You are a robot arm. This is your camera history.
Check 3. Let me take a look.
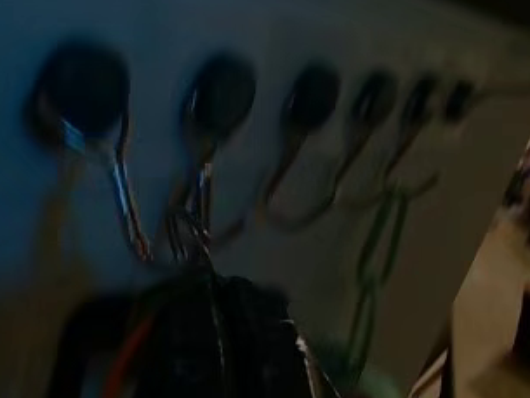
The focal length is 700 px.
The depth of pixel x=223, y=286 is 10 cm.
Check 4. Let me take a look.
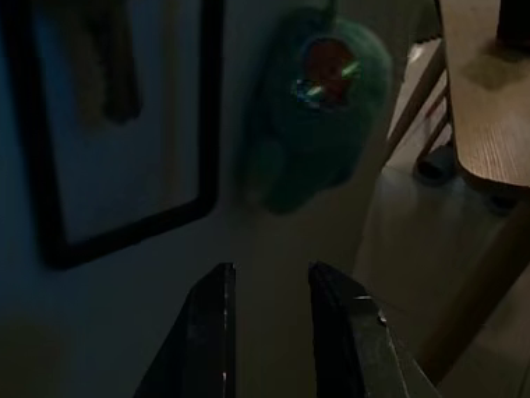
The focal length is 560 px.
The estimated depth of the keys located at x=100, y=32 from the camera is 15 cm.
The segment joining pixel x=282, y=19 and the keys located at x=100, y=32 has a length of 11 cm.
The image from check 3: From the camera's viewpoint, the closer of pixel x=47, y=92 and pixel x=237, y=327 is pixel x=237, y=327.
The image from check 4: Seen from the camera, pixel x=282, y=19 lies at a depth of 24 cm.
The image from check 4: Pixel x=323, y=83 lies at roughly 24 cm from the camera.
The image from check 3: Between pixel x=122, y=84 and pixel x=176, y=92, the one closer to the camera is pixel x=122, y=84.
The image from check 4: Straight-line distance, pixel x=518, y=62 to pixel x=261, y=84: 59 cm.
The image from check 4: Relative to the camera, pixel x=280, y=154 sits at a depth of 26 cm.
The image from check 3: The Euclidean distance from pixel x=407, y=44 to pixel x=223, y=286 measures 16 cm.
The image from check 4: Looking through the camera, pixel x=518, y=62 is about 73 cm away.
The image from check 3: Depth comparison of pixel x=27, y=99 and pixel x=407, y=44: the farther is pixel x=407, y=44.
